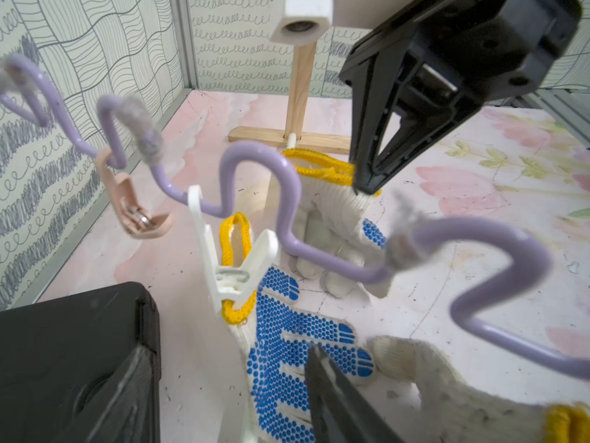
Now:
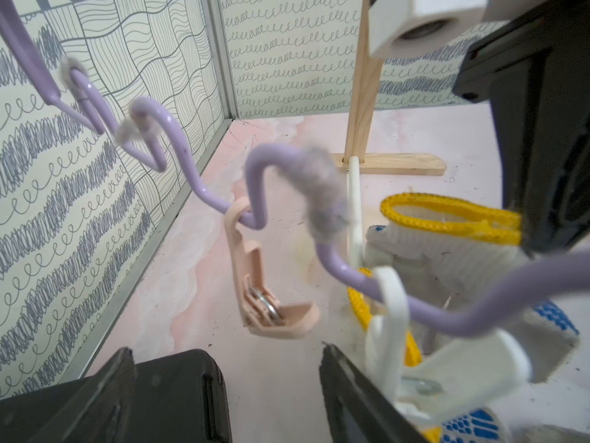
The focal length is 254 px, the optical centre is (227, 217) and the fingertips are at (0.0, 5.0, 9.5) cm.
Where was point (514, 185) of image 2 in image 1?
[354, 146]
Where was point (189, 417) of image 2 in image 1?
[121, 329]
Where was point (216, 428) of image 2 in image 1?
[144, 338]
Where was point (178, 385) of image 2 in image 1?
[112, 305]
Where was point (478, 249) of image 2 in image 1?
[331, 189]
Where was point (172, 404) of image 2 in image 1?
[107, 320]
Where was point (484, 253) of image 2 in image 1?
[334, 192]
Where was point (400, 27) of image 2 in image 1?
[281, 21]
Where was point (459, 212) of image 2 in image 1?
[320, 162]
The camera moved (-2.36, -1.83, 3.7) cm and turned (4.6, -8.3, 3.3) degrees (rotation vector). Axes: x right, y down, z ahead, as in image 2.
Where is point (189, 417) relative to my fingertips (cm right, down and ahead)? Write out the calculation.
Match in image 1: (121, 329)
Lens distortion: small
With the camera's turn undone = (121, 329) rotated by (-4.6, 8.3, -3.3) degrees = (166, 353)
Parallax in y = 353 - 417 = -64 px
Pixels from centre = 353 - 217 = 136 px
Depth = (focal length * move down - pixels from centre * move ahead) / parallax = (254 * (-1.83) - 136 * 3.7) / (-64) = (-464.82 - 503.2) / (-64) = -968.02 / (-64) = 15.1 cm
Right of the camera ≈ -2.2 cm
Down from the camera ≈ 11.2 cm
From the fingertips = (right, down, depth) - fingertips = (-2.2, 11.2, 15.1) - (0.0, 5.0, 9.5) = (-2.2, 6.2, 5.6) cm
If I closed now, would that point be between the fingertips? no
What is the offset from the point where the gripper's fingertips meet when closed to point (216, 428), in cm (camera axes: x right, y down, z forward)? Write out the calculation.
Match in image 1: (144, 338)
Lens distortion: small
With the camera's turn undone = (144, 338) rotated by (-4.6, 8.3, -3.3) degrees = (188, 363)
Parallax in y = 363 - 428 = -65 px
Pixels from centre = 363 - 217 = 146 px
Depth = (focal length * move down - pixels from centre * move ahead) / parallax = (254 * (-1.83) - 146 * 3.7) / (-65) = (-464.82 - 540.2) / (-65) = -1005.02 / (-65) = 15.5 cm
Right of the camera ≈ -0.6 cm
Down from the camera ≈ 12.1 cm
From the fingertips = (right, down, depth) - fingertips = (-0.6, 12.1, 15.5) - (0.0, 5.0, 9.5) = (-0.6, 7.1, 6.0) cm
If I closed now, would that point be between the fingertips? no
